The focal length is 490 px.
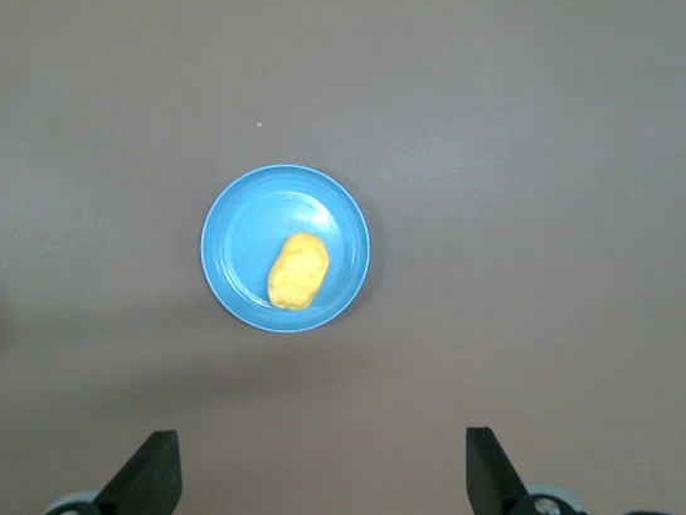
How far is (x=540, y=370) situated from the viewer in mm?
611

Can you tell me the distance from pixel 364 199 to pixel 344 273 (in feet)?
0.306

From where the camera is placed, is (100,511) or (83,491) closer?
(100,511)

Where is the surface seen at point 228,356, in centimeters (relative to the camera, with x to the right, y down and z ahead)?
(-14.2, 12.4, 60.8)

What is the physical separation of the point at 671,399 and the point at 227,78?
0.691m

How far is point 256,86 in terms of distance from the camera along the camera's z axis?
58.2 cm

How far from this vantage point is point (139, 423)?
0.614 metres

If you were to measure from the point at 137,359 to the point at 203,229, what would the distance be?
18.3cm

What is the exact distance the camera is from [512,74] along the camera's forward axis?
582mm

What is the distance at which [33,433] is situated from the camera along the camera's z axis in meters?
0.615

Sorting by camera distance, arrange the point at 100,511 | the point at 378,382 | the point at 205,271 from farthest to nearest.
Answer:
the point at 378,382, the point at 205,271, the point at 100,511

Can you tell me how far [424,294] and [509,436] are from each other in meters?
0.217

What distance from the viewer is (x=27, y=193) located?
0.589 metres

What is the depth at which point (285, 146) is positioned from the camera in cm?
58.8

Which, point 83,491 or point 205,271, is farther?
point 83,491

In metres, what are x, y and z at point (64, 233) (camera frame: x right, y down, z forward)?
(-0.336, -0.029, 0.594)

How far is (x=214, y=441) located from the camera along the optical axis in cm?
61.6

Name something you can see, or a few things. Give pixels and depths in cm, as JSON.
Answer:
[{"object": "plate", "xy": [233, 226], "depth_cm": 58.5}]
